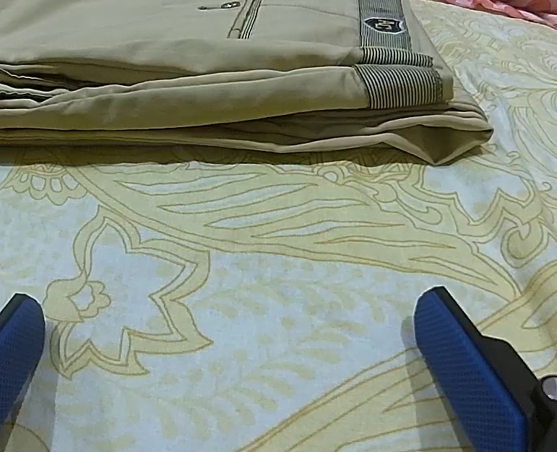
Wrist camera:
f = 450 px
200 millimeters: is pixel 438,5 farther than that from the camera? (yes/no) Yes
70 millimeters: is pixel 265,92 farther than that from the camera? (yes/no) Yes
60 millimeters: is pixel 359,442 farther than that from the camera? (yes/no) Yes
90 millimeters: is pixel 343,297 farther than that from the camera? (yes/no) Yes
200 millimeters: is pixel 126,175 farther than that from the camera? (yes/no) No
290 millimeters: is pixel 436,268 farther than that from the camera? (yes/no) No
